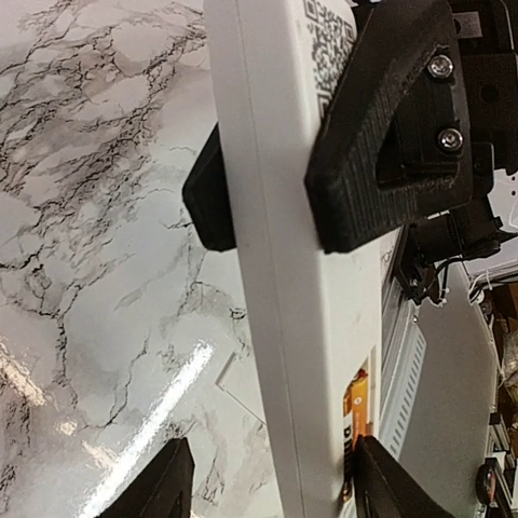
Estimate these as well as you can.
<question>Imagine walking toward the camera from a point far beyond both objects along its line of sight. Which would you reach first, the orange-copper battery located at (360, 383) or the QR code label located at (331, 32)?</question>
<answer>The orange-copper battery</answer>
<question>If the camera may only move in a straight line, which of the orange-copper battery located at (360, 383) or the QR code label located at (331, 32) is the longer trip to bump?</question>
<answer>The orange-copper battery</answer>
